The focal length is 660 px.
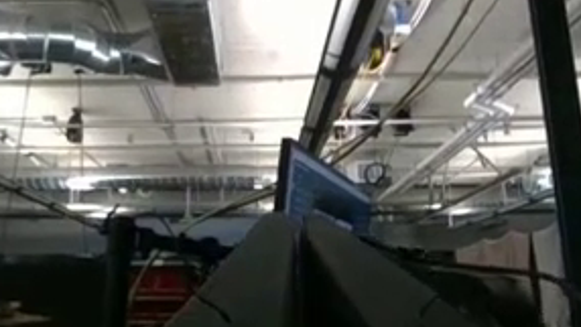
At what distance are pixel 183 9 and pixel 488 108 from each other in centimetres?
258.1

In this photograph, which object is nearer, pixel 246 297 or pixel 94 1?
pixel 246 297

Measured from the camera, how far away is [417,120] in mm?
5334

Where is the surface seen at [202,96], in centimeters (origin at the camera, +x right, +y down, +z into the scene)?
(-67.9, -51.1, 496.3)

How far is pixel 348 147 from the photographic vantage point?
213.94 inches

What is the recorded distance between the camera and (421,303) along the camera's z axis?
0.075 meters

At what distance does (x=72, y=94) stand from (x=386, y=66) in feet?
7.673

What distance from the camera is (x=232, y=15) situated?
3.792 meters

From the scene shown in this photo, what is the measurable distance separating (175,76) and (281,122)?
149.9cm

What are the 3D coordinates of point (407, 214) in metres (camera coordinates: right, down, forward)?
(0.979, 0.426, 5.743)

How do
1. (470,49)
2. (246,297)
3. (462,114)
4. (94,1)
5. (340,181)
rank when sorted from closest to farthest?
1. (246,297)
2. (340,181)
3. (94,1)
4. (470,49)
5. (462,114)

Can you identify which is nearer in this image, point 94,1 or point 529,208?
point 94,1

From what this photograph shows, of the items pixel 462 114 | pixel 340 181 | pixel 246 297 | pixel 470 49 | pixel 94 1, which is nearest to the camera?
pixel 246 297

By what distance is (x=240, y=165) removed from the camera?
5680 mm

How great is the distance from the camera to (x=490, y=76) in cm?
464.6

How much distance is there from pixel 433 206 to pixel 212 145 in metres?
1.939

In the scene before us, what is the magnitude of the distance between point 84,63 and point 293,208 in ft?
9.753

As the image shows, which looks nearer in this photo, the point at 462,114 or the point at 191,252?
the point at 191,252

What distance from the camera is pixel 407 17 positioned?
154.85 inches

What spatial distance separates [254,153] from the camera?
18.550 ft

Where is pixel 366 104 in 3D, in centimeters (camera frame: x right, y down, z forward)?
(56.4, -44.9, 503.1)

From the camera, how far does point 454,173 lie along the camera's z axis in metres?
5.665
